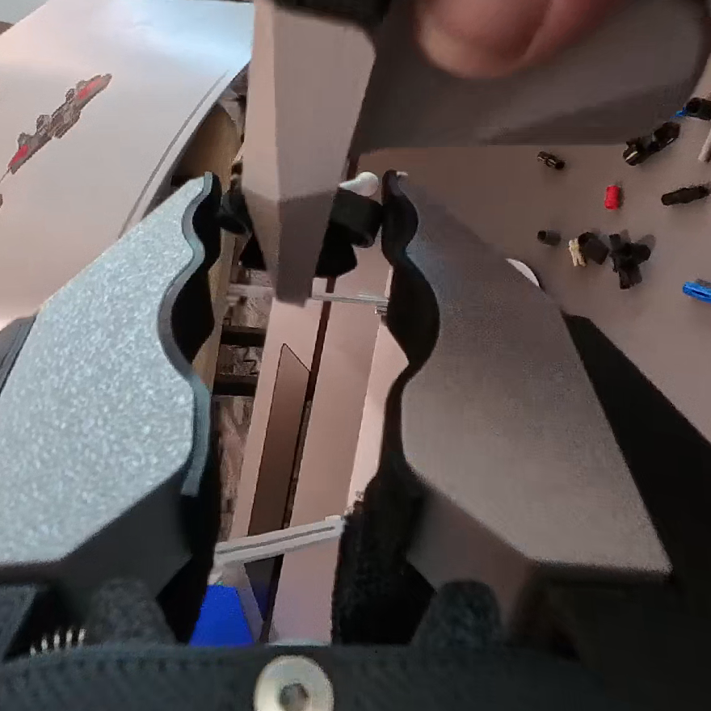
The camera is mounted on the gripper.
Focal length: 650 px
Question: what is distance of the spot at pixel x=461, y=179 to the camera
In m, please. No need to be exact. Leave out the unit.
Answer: 0.40

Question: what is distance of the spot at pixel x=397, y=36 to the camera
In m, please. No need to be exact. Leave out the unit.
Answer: 0.08

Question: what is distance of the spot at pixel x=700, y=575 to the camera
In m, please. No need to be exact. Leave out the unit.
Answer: 0.07

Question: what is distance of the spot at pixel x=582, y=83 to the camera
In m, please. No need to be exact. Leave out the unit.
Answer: 0.09

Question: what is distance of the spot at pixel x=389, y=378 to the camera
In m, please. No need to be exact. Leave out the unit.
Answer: 0.46

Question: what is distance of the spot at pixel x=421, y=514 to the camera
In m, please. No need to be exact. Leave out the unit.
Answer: 0.07

